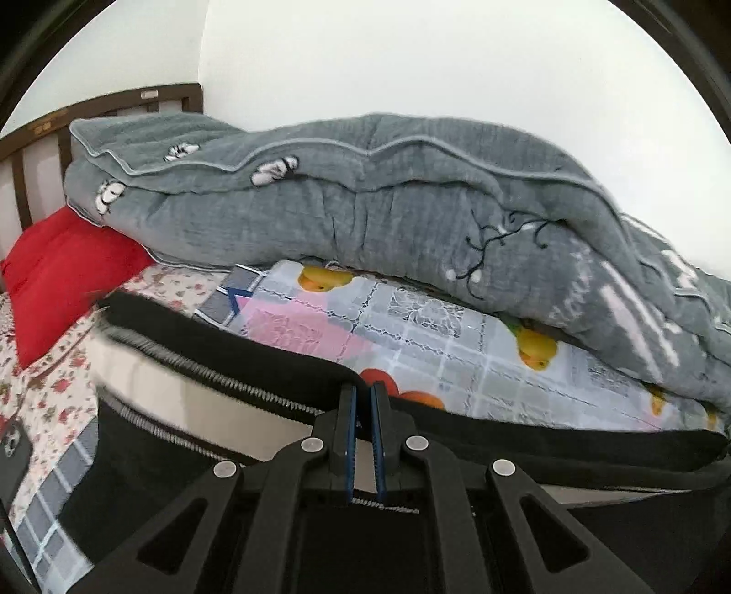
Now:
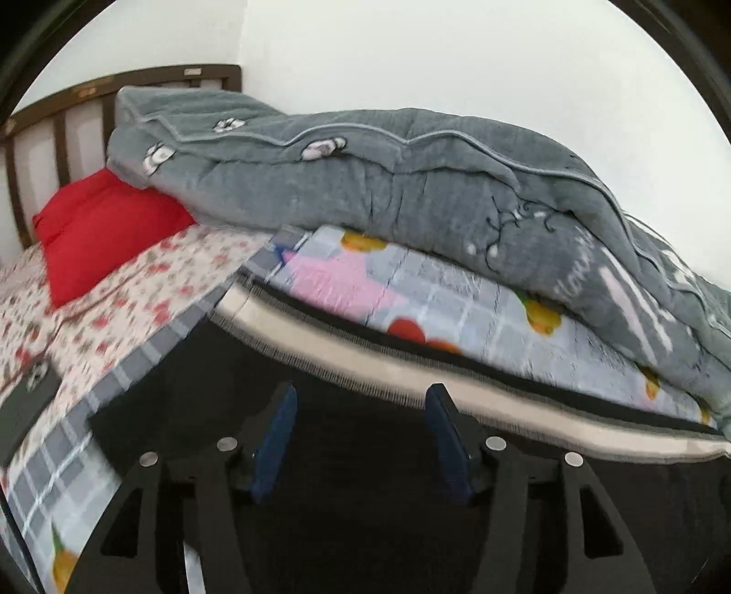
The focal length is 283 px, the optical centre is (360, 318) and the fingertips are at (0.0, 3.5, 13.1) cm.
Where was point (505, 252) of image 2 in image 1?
[490, 275]
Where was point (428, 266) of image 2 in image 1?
[400, 299]
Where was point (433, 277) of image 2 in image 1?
[407, 312]
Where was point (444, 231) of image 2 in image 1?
[417, 255]
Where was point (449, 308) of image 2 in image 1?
[426, 350]
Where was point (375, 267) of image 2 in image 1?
[338, 308]
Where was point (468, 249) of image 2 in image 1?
[447, 275]
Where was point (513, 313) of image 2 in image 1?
[502, 347]
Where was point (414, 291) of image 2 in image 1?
[384, 333]
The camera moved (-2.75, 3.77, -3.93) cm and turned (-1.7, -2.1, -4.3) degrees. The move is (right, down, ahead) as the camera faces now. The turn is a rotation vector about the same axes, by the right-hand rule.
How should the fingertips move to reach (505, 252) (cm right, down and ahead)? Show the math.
Same point in image 1: (490, 275)
Lens distortion: too large to triangulate
Depth by eye ≈ 29.9 cm
Right of the camera ≈ 17.4 cm
Down from the camera ≈ -7.8 cm
Offset = (right, down, depth) - fingertips = (17.4, -7.8, 29.9) - (0.0, 3.5, 13.1) = (17.4, -11.3, 16.8) cm
Is that point where the fingertips would close? no
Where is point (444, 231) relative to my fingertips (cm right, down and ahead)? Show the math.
Same point in image 1: (417, 255)
Lens distortion: too large to triangulate
Depth by eye ≈ 33.2 cm
Right of the camera ≈ 10.6 cm
Down from the camera ≈ -10.9 cm
Offset = (right, down, depth) - fingertips = (10.6, -10.9, 33.2) - (0.0, 3.5, 13.1) = (10.6, -14.4, 20.1) cm
Is that point where the fingertips would close? no
